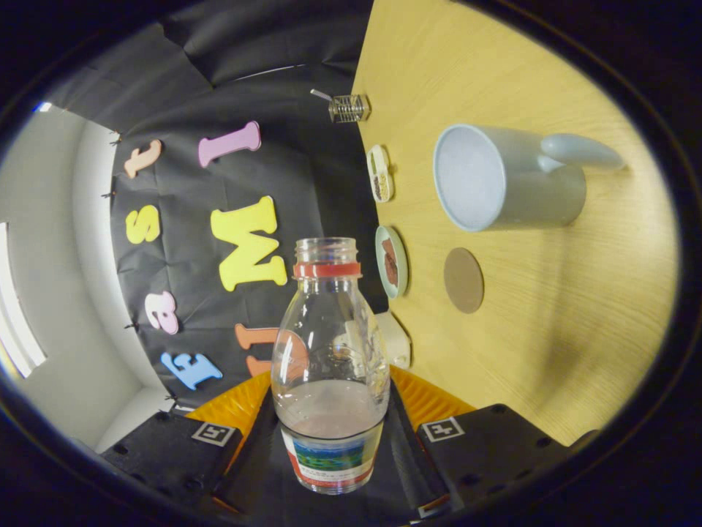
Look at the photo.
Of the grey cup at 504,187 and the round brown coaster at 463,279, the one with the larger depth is the round brown coaster.
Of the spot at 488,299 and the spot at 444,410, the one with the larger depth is the spot at 488,299.
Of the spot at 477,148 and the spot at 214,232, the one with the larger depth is the spot at 214,232.
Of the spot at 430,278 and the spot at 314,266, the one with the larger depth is the spot at 430,278.
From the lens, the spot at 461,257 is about 29 centimetres away.
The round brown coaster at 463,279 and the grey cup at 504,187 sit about 23 centimetres from each other.
